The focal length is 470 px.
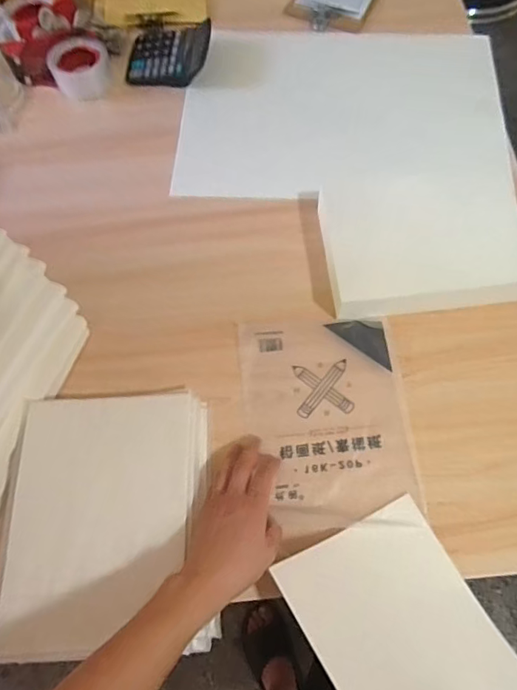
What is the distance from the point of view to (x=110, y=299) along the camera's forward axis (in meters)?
0.719

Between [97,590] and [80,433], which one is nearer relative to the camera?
[97,590]

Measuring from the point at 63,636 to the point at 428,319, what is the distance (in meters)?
0.556

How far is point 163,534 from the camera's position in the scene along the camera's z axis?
1.632 feet

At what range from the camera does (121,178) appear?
2.602ft

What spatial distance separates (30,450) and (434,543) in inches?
18.16

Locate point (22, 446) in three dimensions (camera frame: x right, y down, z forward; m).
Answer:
(-0.267, 0.117, 0.551)

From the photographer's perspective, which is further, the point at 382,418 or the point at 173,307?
the point at 173,307

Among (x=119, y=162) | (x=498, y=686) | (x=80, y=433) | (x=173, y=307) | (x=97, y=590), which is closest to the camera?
(x=498, y=686)

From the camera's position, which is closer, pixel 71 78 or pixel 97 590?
pixel 97 590

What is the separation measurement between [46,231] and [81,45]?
0.347 metres

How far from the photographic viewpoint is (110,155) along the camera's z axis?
0.810 metres

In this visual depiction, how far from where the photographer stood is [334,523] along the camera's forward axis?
52.1cm

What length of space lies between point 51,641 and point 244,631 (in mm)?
835

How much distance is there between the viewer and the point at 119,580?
487 millimetres

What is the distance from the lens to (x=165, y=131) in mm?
813

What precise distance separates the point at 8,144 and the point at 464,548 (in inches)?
35.15

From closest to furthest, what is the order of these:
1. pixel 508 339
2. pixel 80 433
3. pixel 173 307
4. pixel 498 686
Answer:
1. pixel 498 686
2. pixel 80 433
3. pixel 508 339
4. pixel 173 307

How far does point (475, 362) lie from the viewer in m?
0.594

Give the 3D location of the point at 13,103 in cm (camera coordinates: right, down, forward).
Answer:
(-40.5, -39.8, 84.9)

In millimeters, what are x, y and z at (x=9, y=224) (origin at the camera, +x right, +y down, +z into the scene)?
(-354, -169, 718)

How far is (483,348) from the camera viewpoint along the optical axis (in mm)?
602

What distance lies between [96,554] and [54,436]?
0.460ft
